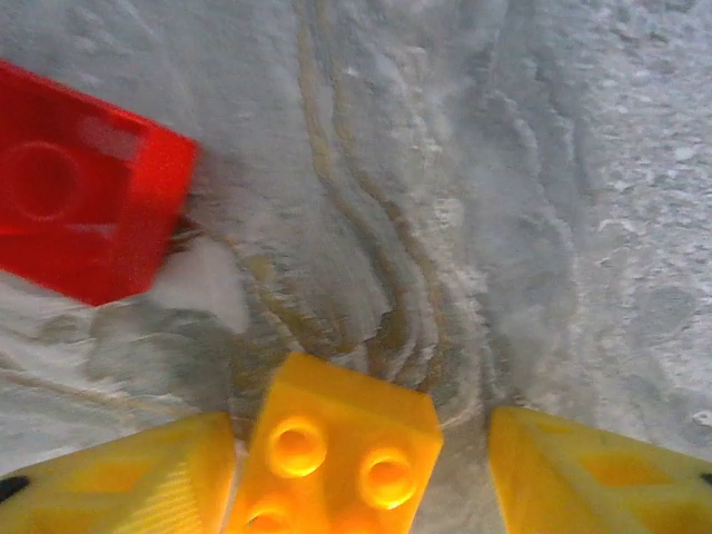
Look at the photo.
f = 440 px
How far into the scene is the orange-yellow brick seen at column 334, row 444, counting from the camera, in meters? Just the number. 0.074
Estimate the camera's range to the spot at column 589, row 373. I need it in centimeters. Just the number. 9.2
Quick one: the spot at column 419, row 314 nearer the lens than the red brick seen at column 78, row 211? no
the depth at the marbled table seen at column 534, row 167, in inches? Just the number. 3.5
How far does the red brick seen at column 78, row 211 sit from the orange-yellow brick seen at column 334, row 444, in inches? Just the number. 2.3
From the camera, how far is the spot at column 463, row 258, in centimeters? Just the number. 9.0
